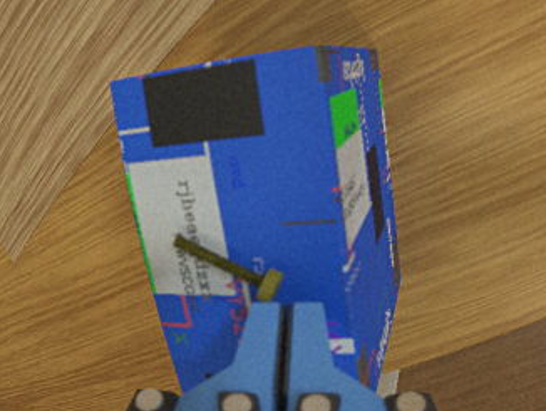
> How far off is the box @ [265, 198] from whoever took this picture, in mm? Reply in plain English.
The distance from the camera to the box @ [265, 198] is 103 mm.
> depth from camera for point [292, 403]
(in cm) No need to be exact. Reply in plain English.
The z-distance from the camera to point [292, 403] is 8 cm.
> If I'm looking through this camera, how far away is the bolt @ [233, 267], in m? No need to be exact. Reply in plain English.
From the viewpoint of this photo, the bolt @ [233, 267] is 0.10 m away.
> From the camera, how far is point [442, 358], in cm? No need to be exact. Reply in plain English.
The estimated depth of point [442, 358] from the camera is 93 cm.
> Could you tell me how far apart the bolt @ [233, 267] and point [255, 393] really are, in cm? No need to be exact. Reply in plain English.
In the real scene, the bolt @ [233, 267] and point [255, 393] are separated by 3 cm, point to point.
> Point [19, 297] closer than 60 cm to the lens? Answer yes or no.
yes
